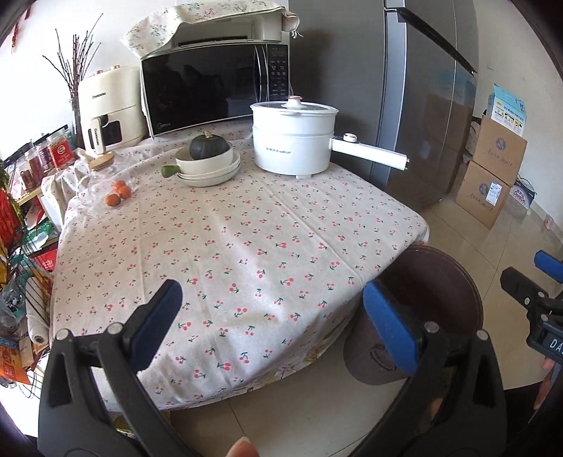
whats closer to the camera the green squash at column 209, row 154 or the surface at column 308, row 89 the green squash at column 209, row 154
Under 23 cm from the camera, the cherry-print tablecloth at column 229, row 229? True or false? false
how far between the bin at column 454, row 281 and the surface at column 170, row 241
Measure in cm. 58.8 cm
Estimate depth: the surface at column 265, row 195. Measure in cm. 47.6 cm
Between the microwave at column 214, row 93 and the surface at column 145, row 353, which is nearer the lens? the surface at column 145, row 353
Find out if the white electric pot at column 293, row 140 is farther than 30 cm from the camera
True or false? true
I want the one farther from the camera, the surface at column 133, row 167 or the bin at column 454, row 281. the surface at column 133, row 167
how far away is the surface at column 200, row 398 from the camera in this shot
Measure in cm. 19.9 cm
